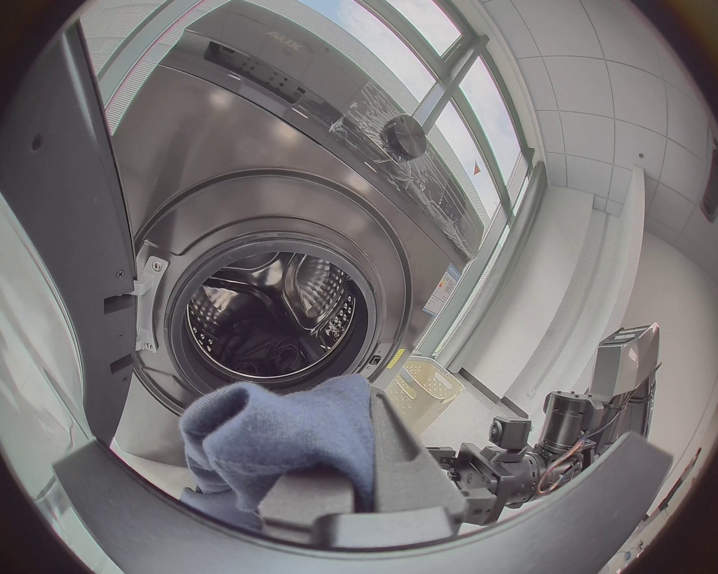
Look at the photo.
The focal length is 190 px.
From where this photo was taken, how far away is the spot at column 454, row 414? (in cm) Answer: That's 121.3 cm.
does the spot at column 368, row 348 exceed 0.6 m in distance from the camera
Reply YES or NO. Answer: NO.
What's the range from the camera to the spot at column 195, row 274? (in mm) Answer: Somewhere near 172 mm.
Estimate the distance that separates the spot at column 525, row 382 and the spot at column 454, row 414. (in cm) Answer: Roughly 132.4 cm.
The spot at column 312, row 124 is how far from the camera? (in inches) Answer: Estimated at 6.3 in.
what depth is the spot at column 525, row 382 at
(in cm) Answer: The depth is 168.1 cm.
